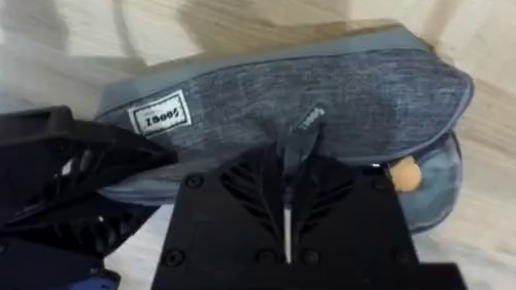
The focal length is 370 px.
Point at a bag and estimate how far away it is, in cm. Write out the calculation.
Position in the image: (213, 108)
Endpoints: (103, 98), (454, 133)
Span in the image = sqrt((454 - 103)**2 + (133 - 98)**2) = 353 px
Physical span ~ 21.7 cm
Depth = focal length * physical span / span in the image = 370 * 21.7 / 353 = 22.7 cm
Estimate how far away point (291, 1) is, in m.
0.233
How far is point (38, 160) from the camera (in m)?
0.160
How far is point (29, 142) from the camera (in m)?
0.156
